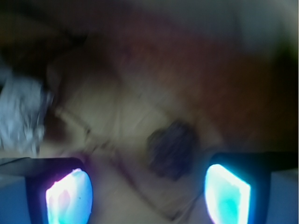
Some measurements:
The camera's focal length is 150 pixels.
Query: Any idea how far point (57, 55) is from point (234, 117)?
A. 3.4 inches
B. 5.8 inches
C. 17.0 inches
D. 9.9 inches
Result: B.
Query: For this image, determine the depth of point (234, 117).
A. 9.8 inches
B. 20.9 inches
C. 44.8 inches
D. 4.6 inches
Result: D.
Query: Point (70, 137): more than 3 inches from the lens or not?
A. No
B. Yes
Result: B.
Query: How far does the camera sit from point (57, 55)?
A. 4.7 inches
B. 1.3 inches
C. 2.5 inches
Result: A.
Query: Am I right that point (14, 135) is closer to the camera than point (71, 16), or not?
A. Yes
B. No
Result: A.
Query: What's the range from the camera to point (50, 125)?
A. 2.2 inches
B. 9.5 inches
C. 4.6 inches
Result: C.
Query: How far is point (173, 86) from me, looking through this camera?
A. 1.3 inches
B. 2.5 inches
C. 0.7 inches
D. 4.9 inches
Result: D.
